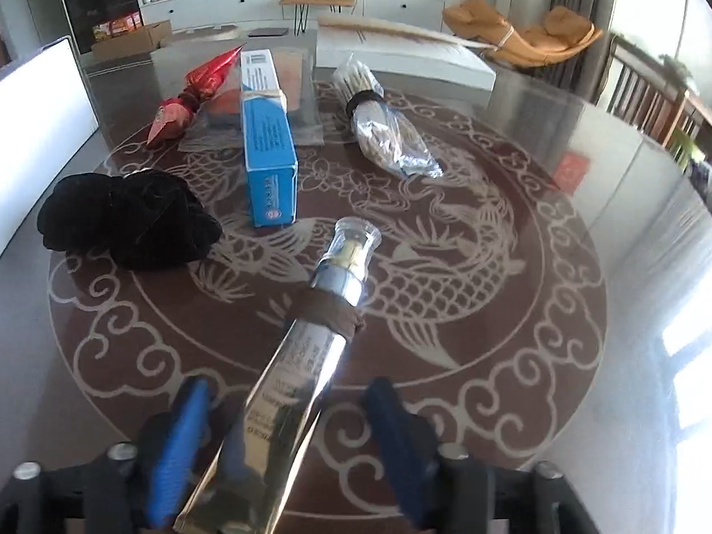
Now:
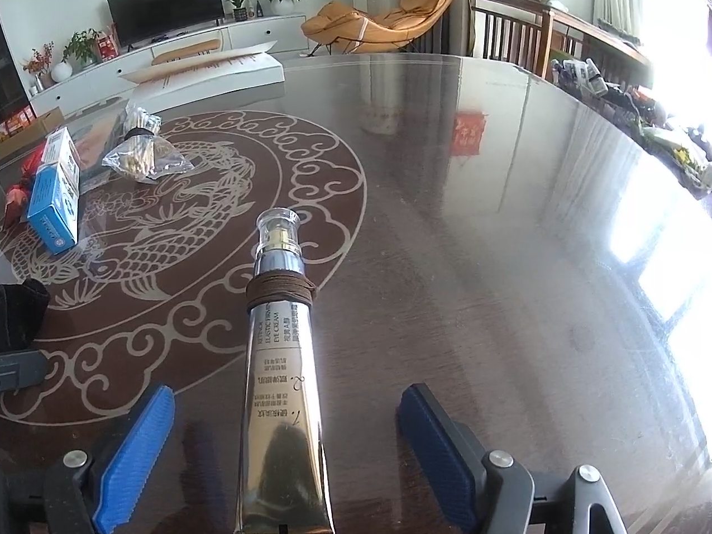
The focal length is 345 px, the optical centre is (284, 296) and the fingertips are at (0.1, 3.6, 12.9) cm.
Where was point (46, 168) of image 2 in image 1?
[260, 100]
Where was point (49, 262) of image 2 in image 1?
[239, 232]
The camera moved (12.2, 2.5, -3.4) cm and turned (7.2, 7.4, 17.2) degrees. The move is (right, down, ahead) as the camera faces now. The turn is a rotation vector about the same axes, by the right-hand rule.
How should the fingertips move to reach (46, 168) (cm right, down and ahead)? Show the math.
Same point in image 1: (260, 100)
Lens distortion: too large to triangulate
Estimated depth: about 20.7 cm
Right of the camera: about -18.5 cm
Down from the camera: about -9.9 cm
From the fingertips = (right, down, depth) - fingertips = (-18.5, -9.9, 20.7) - (0.1, 3.6, 12.9) = (-18.6, -13.5, 7.8) cm
Is that point where the fingertips would close? no
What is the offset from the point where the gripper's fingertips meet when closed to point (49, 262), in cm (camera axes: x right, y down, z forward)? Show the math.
Same point in image 1: (239, 232)
Lens distortion: too large to triangulate
Estimated depth: about 20.6 cm
Right of the camera: about -17.0 cm
Down from the camera: about -2.5 cm
From the fingertips = (right, down, depth) - fingertips = (-17.0, -2.5, 20.6) - (0.1, 3.6, 12.9) = (-17.1, -6.1, 7.7) cm
Is that point where the fingertips would close? no
